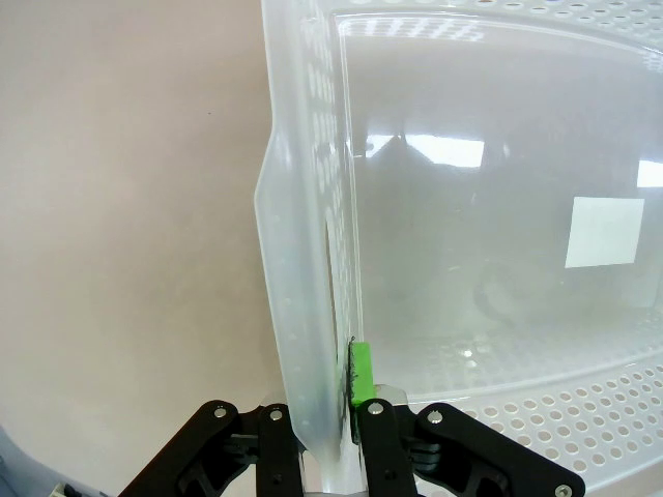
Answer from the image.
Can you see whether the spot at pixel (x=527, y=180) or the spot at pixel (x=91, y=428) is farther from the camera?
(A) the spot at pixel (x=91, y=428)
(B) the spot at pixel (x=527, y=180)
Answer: A
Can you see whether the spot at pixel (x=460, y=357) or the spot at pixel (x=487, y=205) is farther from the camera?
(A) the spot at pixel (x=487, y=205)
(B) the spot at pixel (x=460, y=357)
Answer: B
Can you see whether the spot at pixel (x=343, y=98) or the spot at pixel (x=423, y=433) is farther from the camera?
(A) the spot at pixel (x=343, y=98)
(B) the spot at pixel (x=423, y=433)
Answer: A
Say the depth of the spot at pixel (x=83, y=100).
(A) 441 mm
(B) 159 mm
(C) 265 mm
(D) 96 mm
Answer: B
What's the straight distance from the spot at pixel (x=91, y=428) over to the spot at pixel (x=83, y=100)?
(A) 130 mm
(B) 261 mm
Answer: B
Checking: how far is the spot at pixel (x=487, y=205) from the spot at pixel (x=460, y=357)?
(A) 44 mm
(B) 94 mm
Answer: B
